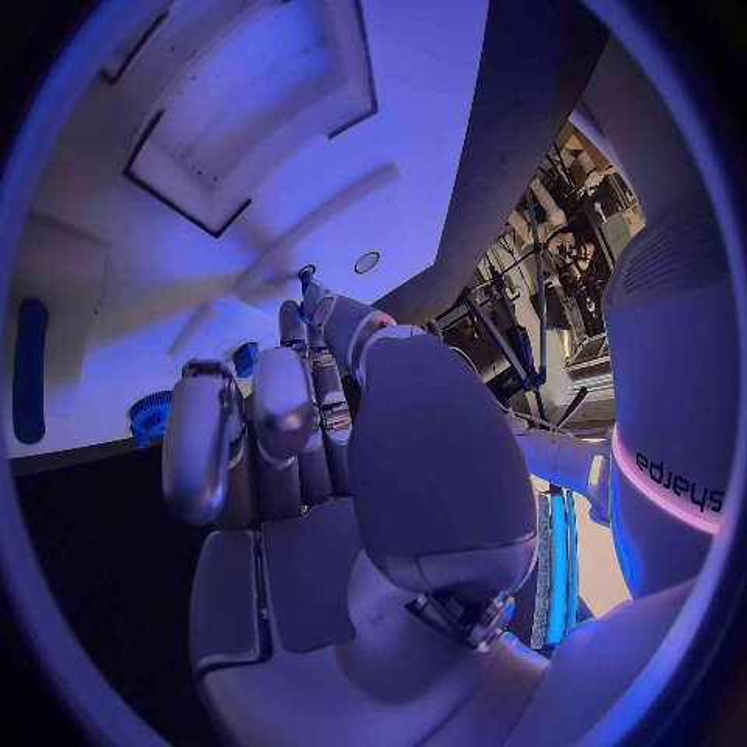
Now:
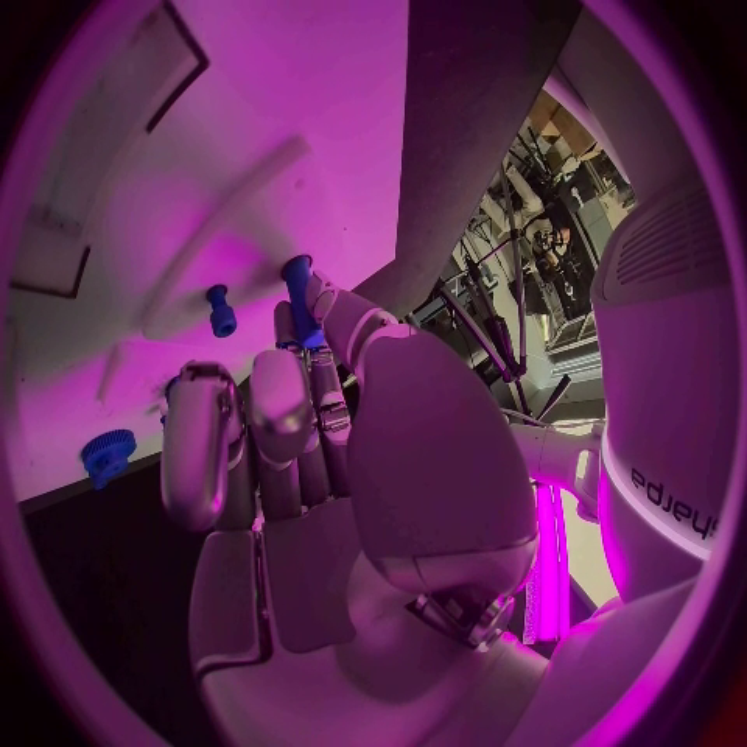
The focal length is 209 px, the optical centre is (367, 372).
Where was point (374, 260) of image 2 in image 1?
[418, 263]
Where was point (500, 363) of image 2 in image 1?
[520, 372]
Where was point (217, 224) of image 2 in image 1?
[325, 215]
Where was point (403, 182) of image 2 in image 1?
[451, 201]
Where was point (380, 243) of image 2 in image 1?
[426, 249]
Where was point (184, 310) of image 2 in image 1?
[276, 281]
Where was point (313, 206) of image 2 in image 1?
[389, 214]
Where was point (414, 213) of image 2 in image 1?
[455, 226]
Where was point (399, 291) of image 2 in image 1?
[431, 295]
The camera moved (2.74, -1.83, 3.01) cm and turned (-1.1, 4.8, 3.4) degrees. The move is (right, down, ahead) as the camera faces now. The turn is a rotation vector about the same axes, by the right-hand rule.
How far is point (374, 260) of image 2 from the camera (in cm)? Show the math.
Match in image 1: (418, 263)
Lens distortion: too large to triangulate
Depth ≈ 19.8 cm
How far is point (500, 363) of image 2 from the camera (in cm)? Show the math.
Match in image 1: (520, 372)
Lens distortion: too large to triangulate
Depth ≈ 59.2 cm
